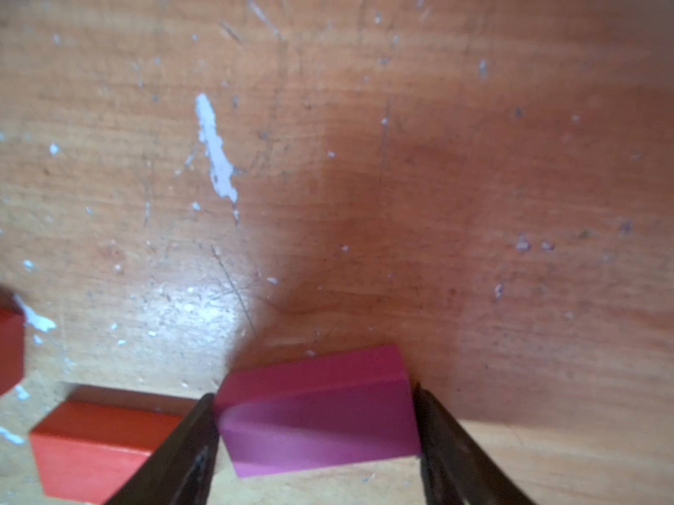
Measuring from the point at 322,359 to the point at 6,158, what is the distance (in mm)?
117

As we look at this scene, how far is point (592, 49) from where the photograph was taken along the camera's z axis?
72 mm

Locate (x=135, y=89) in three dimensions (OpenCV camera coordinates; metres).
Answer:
(-0.057, -0.043, 0.076)

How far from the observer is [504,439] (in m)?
0.104

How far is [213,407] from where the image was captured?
0.284ft

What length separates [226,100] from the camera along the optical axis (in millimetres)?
76

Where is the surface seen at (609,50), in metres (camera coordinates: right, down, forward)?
(0.066, -0.046, 0.072)

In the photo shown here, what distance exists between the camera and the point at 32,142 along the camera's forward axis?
80 mm

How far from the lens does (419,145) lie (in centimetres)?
7.9

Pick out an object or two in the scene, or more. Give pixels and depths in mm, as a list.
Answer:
- magenta block (314,420): 85 mm
- red-orange block (96,446): 91 mm

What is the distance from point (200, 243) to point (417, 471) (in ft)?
0.362

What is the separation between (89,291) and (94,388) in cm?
3.8

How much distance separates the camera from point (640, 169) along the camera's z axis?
8.0cm

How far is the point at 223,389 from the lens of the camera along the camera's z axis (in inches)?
3.58

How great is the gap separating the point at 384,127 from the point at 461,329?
0.062 m
